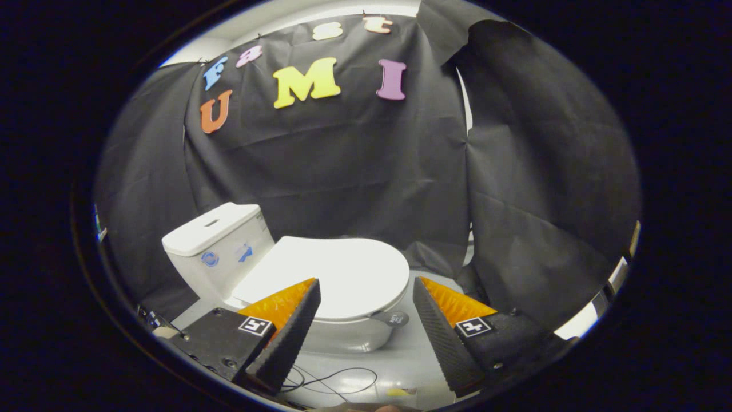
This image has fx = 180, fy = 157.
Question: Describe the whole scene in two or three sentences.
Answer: A white toilet with its lid closed stands on a light grey floor in front of black fabric drapes. Colourful letters spelling "Fast UMI" hang on the drapes above it. Two gripper fingers with orange parts and black-and-white markers reach in from the bottom of the view.

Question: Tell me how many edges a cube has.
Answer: 12 edges

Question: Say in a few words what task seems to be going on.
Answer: Possibly operating a toilet lid with a gripper

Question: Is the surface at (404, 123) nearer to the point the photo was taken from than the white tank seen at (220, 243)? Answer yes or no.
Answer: No.

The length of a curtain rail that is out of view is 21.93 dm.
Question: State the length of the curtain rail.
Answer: 21.93 dm

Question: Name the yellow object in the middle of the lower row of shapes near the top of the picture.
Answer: It is a yellow letter M.

